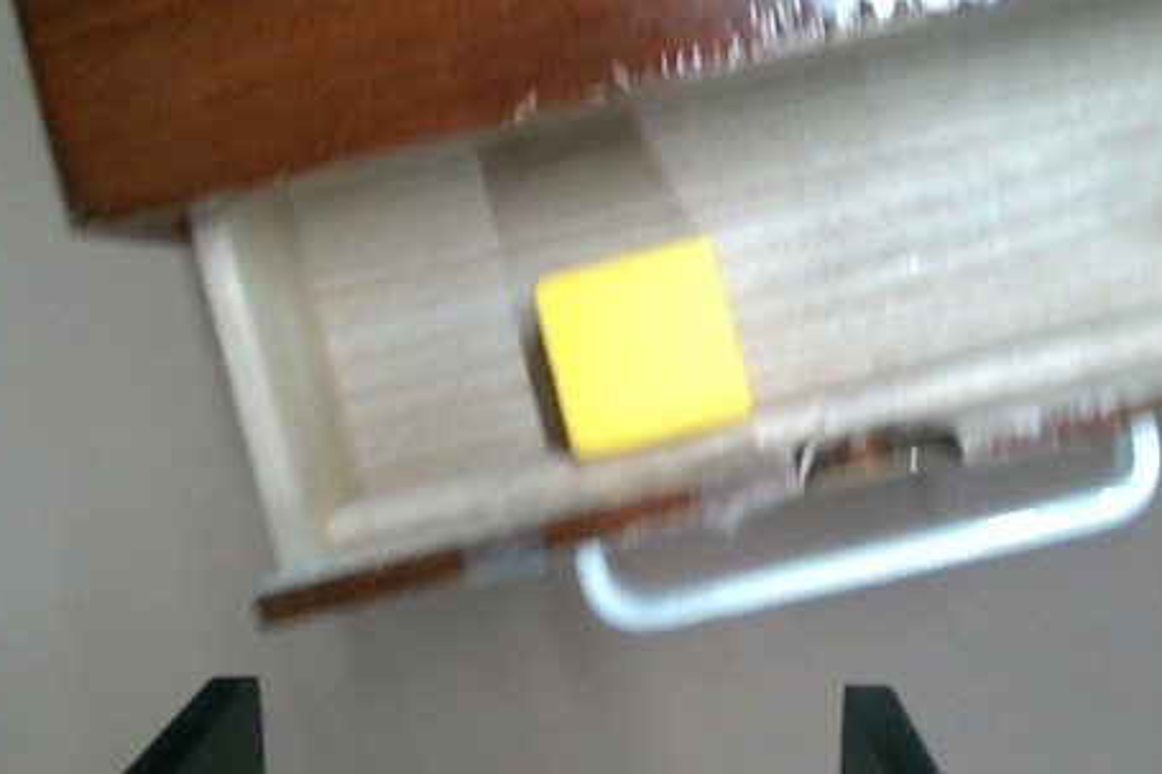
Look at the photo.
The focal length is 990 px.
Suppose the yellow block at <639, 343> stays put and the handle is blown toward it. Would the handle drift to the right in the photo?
no
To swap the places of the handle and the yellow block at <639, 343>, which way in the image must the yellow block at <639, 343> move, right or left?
right
